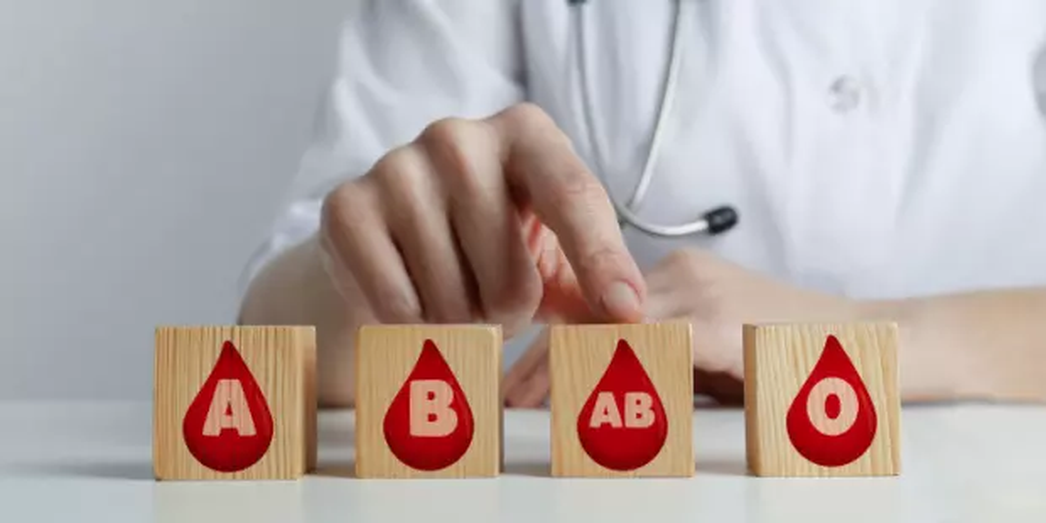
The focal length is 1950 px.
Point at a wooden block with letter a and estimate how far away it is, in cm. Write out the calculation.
Pixel: (233, 402)
Edges: (154, 415), (314, 390)
Span in the image = √((314 − 154)² + (415 − 390)²) = 162 px
True span ≈ 4.7 cm
Depth = focal length × true span ÷ span in the image = 1950 × 4.7 ÷ 162 = 56.6 cm
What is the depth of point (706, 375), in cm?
82.9
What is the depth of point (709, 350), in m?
0.824
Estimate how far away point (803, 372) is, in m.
0.564
